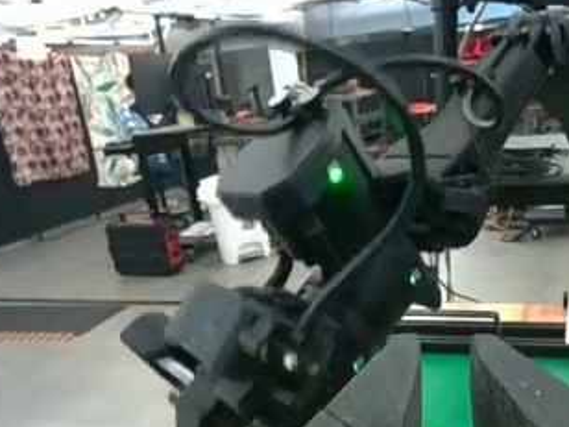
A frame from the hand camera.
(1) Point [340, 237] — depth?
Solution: 30.4 cm.
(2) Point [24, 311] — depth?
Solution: 395.6 cm.
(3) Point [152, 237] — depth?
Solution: 420.6 cm.
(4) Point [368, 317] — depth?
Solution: 31.6 cm.
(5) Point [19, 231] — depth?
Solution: 536.9 cm.
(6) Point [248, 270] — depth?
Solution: 405.8 cm.
